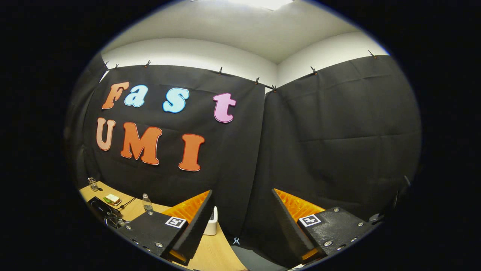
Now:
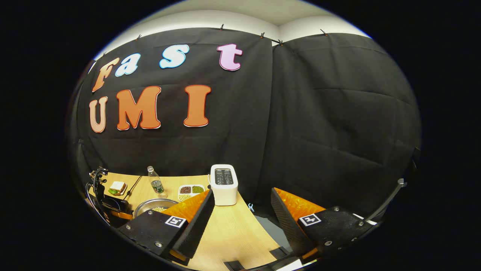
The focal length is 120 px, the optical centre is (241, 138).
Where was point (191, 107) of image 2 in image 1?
[186, 154]
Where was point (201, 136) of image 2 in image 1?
[193, 179]
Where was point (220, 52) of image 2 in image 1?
[215, 102]
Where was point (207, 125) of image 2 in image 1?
[198, 171]
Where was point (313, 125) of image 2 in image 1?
[294, 176]
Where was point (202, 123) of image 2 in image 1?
[194, 168]
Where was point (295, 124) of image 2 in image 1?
[278, 174]
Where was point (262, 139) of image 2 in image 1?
[248, 186]
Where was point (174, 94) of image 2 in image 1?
[173, 139]
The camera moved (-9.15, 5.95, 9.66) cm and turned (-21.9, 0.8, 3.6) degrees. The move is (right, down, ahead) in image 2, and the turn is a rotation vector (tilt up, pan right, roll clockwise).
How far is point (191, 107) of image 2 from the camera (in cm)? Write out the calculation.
Same point in image 1: (186, 154)
Lens distortion: too large to triangulate
Depth ≈ 66.2 cm
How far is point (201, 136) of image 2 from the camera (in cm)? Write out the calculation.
Same point in image 1: (193, 179)
Lens distortion: too large to triangulate
Depth ≈ 76.9 cm
